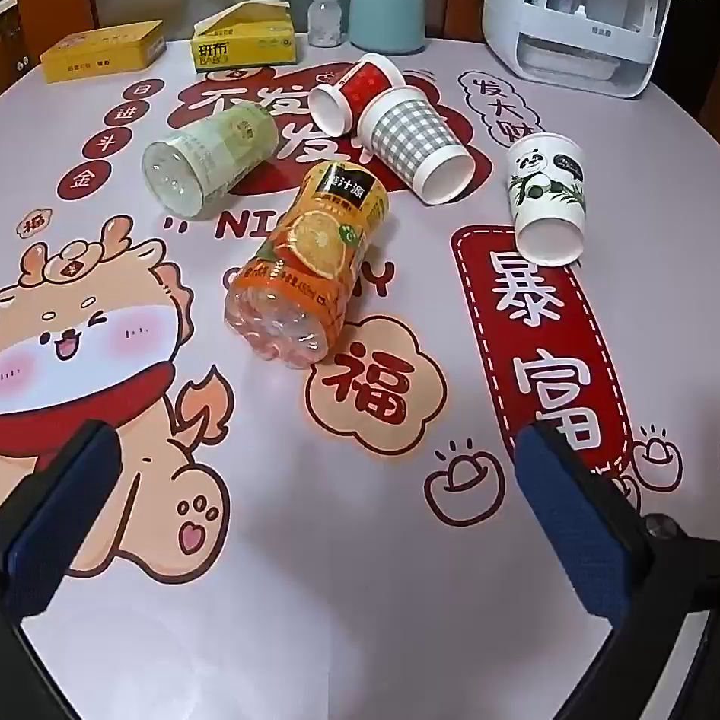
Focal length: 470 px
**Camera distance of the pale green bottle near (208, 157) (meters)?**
0.324 meters

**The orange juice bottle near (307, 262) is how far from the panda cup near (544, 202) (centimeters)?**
17.8 centimeters

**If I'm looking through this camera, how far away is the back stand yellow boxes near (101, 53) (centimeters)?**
56.8 centimeters

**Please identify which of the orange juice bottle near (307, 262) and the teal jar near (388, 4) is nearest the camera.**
The orange juice bottle

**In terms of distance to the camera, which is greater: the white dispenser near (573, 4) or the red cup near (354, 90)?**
The white dispenser

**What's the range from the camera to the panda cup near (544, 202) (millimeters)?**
292 millimeters

